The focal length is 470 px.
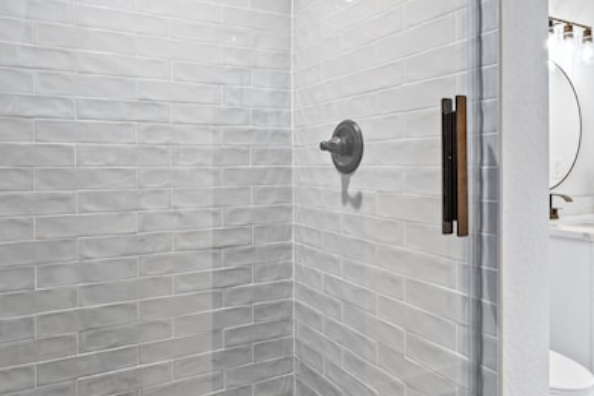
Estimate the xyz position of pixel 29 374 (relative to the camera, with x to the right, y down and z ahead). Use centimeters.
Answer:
(-57, 37, 103)

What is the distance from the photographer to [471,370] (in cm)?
109

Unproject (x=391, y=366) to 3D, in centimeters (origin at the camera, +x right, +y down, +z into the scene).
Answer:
(23, 41, 119)

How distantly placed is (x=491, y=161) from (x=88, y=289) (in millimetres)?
941

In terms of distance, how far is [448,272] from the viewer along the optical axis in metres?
1.09

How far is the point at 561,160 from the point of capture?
2.80m

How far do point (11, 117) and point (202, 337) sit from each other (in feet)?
2.18

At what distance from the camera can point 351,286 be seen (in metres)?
1.23

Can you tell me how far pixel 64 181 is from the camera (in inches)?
40.4

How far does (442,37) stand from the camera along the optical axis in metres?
1.06

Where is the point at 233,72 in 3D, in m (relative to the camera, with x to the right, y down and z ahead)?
(-0.16, -0.32, 1.19)

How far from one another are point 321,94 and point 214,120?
11.1 inches

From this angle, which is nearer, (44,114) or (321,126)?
(44,114)

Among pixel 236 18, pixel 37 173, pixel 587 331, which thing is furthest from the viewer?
pixel 587 331

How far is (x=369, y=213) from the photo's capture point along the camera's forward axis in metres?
1.20

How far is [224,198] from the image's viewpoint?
1201 mm

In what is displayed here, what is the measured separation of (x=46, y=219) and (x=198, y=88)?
451 millimetres

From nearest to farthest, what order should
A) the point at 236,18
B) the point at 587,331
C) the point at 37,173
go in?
the point at 37,173 < the point at 236,18 < the point at 587,331

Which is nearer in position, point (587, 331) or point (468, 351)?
point (468, 351)

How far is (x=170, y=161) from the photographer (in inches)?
44.5

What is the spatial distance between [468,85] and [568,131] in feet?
7.04

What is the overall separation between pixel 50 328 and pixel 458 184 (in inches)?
36.9
